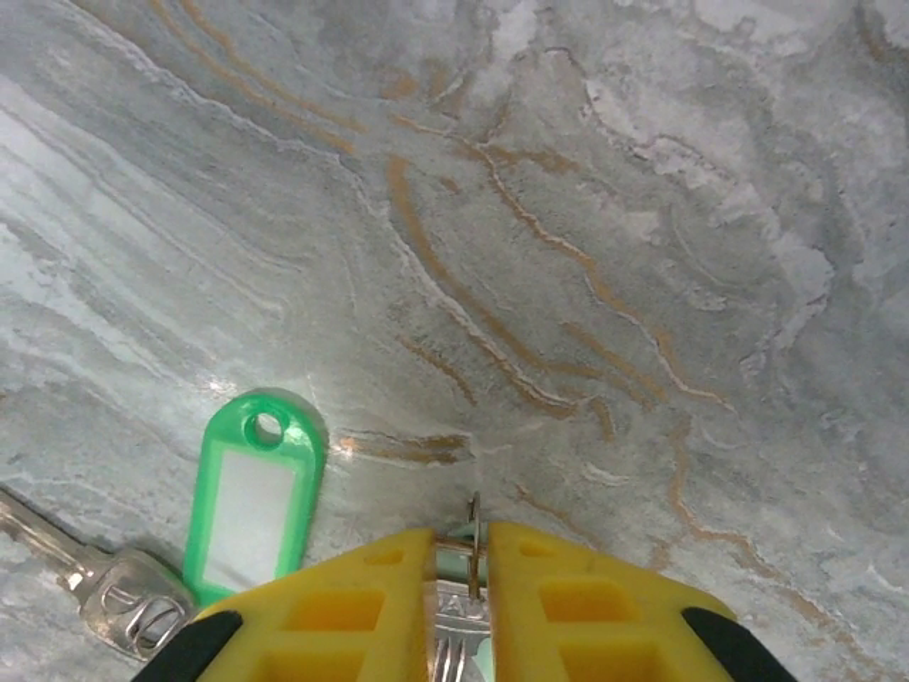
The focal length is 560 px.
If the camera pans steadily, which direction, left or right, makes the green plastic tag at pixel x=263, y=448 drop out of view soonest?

Right

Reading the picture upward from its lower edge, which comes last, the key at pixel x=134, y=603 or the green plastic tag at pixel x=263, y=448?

The green plastic tag

